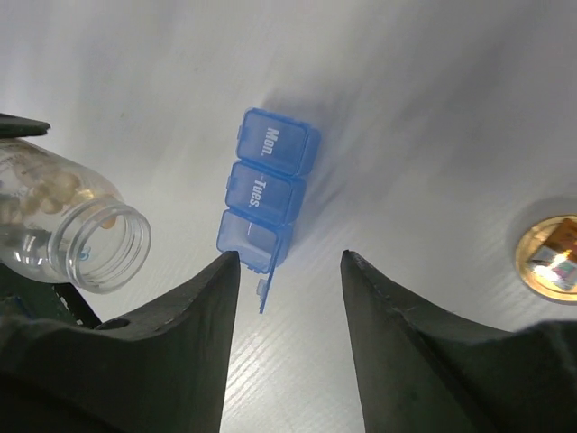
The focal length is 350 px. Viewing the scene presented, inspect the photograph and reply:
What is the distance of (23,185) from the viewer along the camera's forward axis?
0.135 metres

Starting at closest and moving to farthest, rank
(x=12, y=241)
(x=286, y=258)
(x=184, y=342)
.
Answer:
(x=184, y=342)
(x=12, y=241)
(x=286, y=258)

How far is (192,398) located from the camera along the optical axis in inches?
3.21

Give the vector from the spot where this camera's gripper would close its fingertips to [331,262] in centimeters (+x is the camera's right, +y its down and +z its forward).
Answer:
(2.3, 0.8, 5.3)

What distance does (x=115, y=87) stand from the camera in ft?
0.862

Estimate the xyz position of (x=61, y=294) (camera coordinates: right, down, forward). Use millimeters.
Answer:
(-220, 72, 333)

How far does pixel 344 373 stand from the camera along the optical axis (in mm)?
209

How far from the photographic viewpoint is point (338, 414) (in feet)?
0.704

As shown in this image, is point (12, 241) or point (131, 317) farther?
point (12, 241)

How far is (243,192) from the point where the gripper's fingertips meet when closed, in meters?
0.062

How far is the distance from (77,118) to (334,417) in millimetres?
298

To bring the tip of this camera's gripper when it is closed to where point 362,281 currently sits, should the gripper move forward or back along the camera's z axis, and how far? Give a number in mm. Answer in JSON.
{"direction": "back", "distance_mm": 42}

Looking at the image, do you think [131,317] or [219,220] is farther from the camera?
[219,220]

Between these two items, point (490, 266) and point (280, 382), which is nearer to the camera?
point (490, 266)

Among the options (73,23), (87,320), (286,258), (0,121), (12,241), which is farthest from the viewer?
(87,320)

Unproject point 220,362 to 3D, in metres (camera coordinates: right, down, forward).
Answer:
(-0.023, 0.045, 0.111)

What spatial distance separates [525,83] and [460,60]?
0.029 meters

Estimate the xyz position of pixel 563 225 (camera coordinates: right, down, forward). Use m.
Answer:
(0.108, 0.003, 0.140)

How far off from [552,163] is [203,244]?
0.202 meters

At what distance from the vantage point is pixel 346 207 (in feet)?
0.634

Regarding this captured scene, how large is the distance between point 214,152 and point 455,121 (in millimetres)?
143

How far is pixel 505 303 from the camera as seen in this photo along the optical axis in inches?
6.46

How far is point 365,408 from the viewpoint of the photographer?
105 mm

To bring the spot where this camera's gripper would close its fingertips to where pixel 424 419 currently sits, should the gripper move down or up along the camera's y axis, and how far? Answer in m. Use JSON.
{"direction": "down", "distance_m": 0.021}

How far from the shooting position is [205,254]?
9.64 inches

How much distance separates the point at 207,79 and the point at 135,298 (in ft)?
0.595

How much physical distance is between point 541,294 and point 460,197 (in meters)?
0.054
